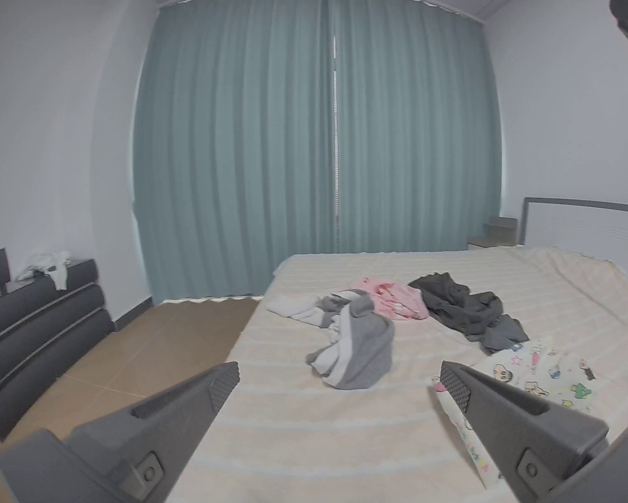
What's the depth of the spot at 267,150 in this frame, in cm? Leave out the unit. 156
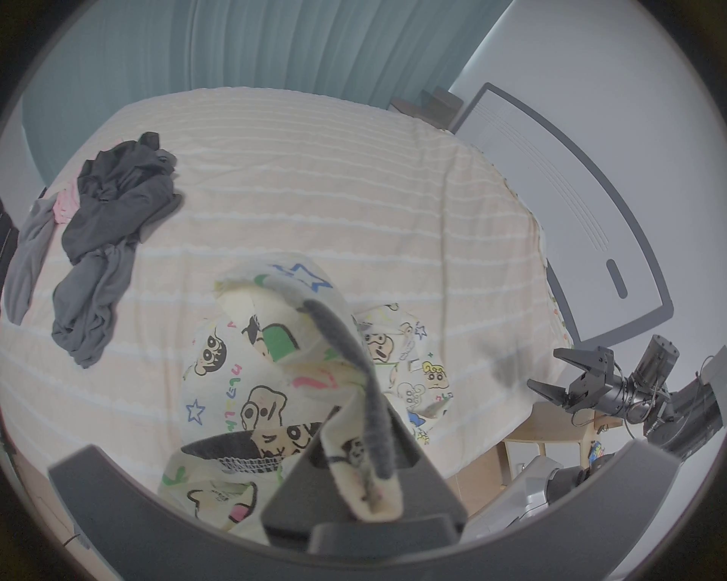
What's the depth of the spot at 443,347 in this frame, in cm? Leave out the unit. 32
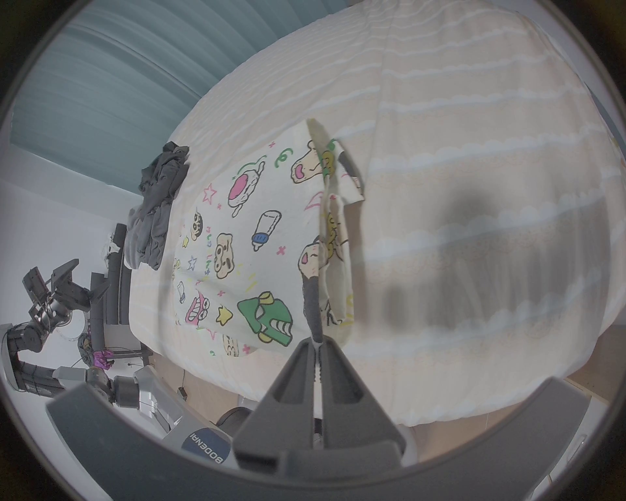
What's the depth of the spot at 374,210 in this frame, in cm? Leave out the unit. 14
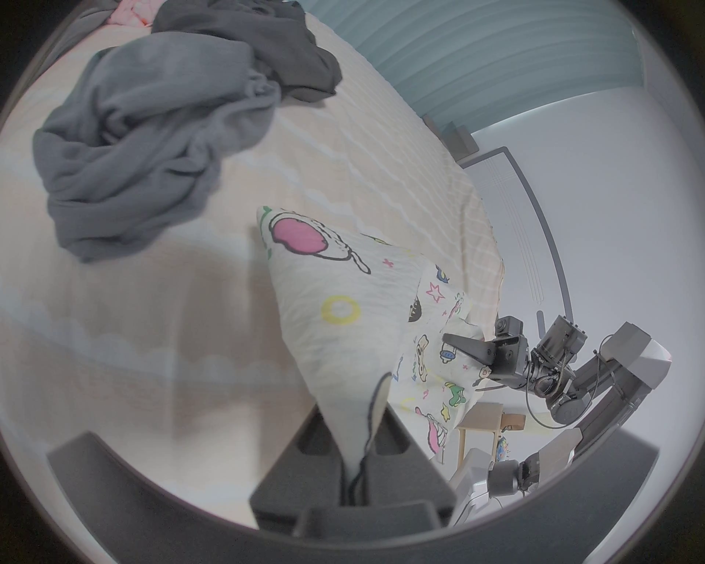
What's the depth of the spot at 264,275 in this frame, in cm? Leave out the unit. 12
